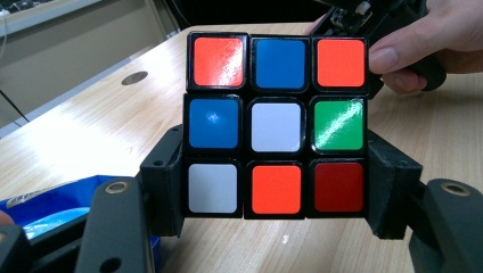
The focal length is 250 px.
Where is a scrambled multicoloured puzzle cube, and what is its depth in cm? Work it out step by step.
Pixel: (276, 109)
Endpoints: (273, 219), (278, 36)
Size in pixels = sqrt((278 - 273)**2 + (219 - 36)**2) = 183 px
Actual size ~ 5.7 cm
Distance = focal length * actual size / size in pixels = 250 * 5.7 / 183 = 7.8 cm
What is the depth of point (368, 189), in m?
0.077
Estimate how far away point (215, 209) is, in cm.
7.8
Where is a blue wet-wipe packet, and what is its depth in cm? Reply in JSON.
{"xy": [41, 209], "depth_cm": 18.2}
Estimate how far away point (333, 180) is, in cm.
7.7
